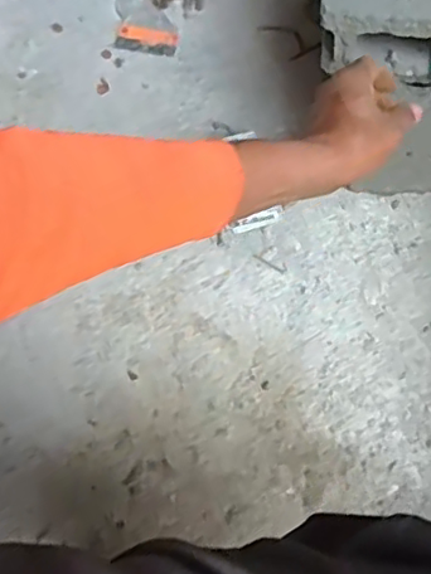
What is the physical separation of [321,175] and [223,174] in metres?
0.095

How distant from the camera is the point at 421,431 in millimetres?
755

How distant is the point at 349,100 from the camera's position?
522mm

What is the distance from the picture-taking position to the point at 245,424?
77.4 cm

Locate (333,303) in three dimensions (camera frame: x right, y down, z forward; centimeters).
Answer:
(13.8, 1.8, 80.8)

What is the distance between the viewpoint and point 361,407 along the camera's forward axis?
769 mm

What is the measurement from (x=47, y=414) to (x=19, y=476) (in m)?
0.064

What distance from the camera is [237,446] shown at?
76.8cm

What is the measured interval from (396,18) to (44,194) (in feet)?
1.230

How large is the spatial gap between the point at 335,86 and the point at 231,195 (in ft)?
0.506

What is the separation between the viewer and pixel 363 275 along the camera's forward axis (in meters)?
0.815

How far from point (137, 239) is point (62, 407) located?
41.1cm

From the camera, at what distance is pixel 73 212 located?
389mm

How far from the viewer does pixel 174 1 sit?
96.3 centimetres

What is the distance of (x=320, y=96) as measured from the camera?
544 mm

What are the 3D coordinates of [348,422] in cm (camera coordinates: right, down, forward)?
(14.6, 14.4, 76.5)

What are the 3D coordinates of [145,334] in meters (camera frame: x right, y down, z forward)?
(-0.074, 0.049, 0.815)
